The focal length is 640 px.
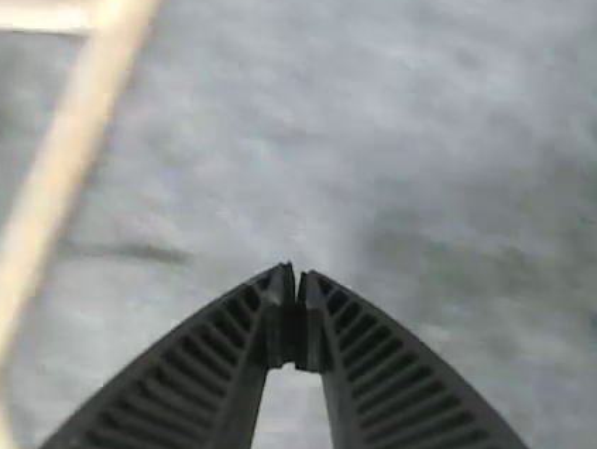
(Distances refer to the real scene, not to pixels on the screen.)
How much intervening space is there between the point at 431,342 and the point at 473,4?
0.276 ft

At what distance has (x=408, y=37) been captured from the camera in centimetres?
15.9

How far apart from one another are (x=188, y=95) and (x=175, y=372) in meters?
0.09

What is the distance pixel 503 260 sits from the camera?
0.15m

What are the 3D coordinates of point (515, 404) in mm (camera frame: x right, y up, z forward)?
(51, -42, 153)

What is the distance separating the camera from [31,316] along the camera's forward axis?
0.18 metres

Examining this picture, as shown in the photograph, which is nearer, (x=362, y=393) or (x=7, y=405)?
(x=362, y=393)

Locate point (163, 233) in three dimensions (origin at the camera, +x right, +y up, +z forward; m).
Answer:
(-0.036, -0.002, 0.173)

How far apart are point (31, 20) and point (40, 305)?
0.08 meters

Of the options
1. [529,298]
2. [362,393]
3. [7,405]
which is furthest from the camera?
[7,405]

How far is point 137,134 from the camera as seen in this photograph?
175 mm

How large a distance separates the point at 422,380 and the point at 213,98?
0.10 metres

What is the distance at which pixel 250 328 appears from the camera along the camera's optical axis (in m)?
0.11

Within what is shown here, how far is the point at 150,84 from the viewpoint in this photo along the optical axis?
175mm

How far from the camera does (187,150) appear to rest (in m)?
0.17

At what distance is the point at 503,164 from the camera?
0.505ft

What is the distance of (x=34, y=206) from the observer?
18.3 cm

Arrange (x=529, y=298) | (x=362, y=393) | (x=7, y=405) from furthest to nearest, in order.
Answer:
(x=7, y=405), (x=529, y=298), (x=362, y=393)

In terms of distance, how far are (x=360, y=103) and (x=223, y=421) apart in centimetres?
9.5

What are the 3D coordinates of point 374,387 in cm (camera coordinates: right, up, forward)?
(1.1, -2.4, 9.8)

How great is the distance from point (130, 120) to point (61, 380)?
7.3 cm

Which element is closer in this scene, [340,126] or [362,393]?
[362,393]

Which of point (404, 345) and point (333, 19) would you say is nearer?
point (404, 345)
